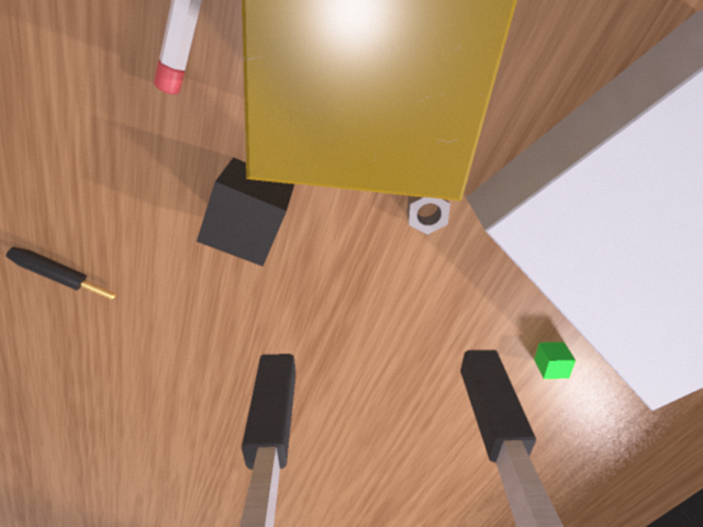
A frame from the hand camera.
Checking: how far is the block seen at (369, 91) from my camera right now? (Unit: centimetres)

approximately 10.1 cm

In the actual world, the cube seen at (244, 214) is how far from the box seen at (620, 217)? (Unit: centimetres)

approximately 16.0 cm

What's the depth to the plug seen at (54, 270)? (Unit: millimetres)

approximately 219 mm

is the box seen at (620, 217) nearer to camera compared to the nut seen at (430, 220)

yep

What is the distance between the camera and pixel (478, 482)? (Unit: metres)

approximately 0.348 m

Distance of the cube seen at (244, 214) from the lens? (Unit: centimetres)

approximately 17.6 cm

